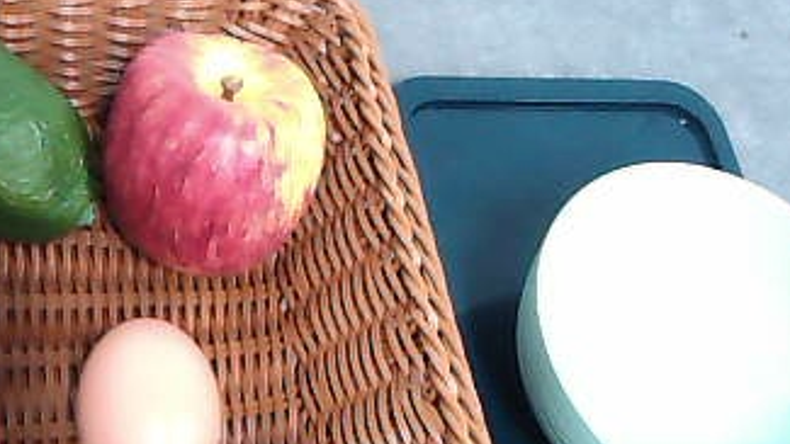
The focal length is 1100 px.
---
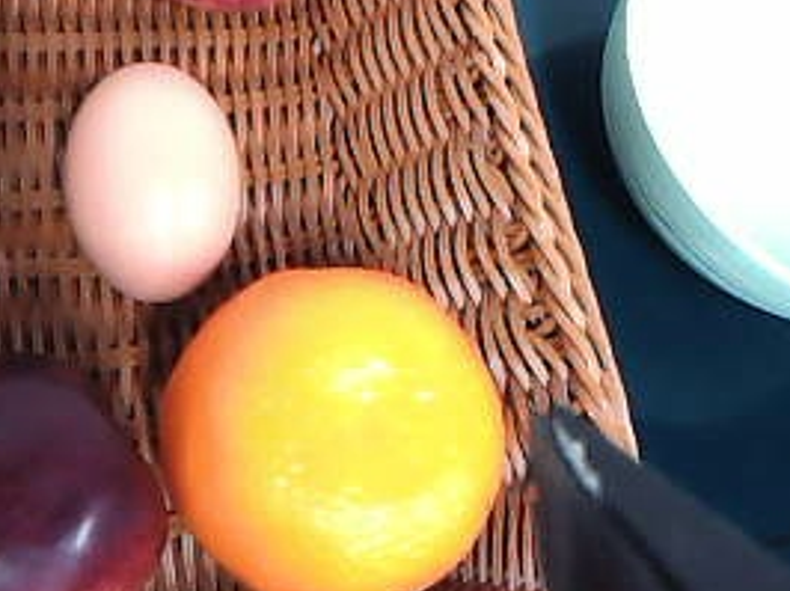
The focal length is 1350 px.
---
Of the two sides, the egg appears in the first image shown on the left.
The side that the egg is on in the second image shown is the left.
